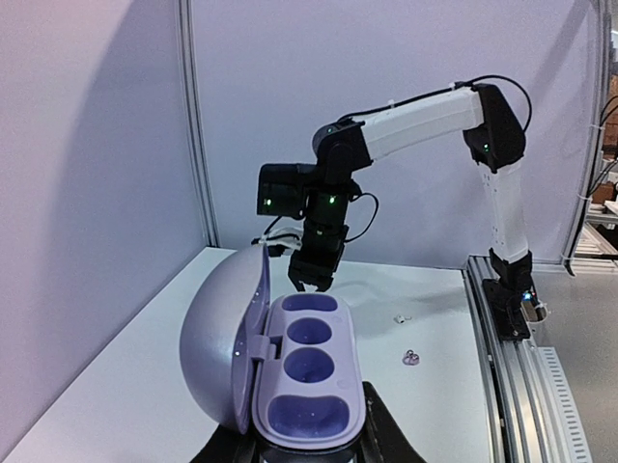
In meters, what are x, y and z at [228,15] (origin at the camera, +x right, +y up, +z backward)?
(-0.192, 0.520, -0.678)

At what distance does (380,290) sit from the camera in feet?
2.289

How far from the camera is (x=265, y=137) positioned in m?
0.798

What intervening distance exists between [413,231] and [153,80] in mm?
731

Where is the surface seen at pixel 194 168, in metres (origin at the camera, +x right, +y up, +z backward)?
(-0.306, 0.161, -0.854)

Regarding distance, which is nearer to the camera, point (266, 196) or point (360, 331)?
point (266, 196)

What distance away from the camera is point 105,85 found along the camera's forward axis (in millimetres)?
510

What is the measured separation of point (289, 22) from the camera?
0.660m

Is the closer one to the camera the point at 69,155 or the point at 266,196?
the point at 266,196

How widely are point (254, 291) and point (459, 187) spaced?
30.13 inches

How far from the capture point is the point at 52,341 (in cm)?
42.6

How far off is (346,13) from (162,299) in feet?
2.532

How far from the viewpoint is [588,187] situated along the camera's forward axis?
61.9 centimetres

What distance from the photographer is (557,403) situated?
1.200 ft

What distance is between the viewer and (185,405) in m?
0.440

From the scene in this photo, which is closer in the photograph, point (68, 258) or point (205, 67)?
point (68, 258)

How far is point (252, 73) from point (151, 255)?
496 mm

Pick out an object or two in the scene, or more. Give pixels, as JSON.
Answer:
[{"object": "purple case", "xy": [309, 376]}]
